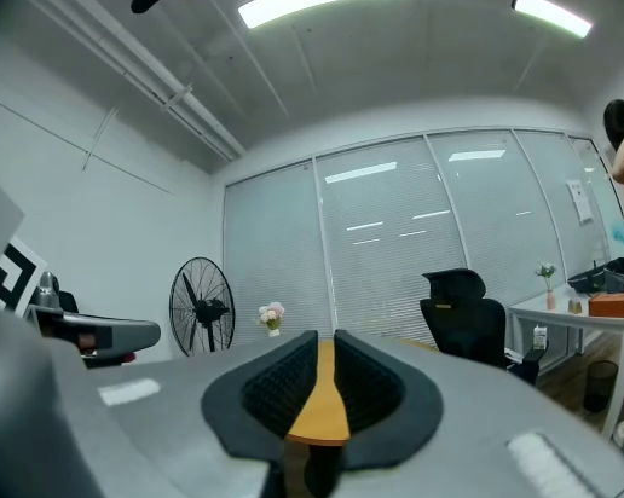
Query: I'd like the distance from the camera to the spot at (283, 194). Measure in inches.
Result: 70.1
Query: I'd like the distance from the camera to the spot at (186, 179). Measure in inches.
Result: 71.4
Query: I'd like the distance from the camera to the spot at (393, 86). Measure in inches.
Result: 62.8
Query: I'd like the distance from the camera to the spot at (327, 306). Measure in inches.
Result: 58.1
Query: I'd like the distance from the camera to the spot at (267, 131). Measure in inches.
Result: 78.6
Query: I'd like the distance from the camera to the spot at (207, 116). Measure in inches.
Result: 56.7
